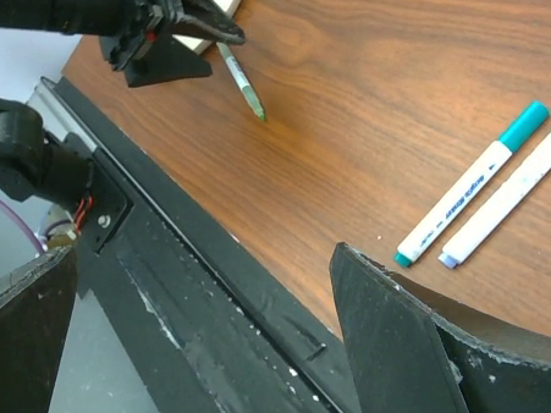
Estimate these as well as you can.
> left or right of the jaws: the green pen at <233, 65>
Horizontally, the green pen at <233, 65> is offset from the gripper to the right.
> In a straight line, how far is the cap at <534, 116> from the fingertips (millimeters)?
From the fingertips, the distance to the cap at <534, 116> comes to 237 millimeters.
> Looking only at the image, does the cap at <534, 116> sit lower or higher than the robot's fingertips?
In the image, the cap at <534, 116> appears higher than the robot's fingertips.
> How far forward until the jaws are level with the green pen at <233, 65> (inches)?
Measured along the approach axis, the fingertips are short of the green pen at <233, 65> by 12.5 inches.
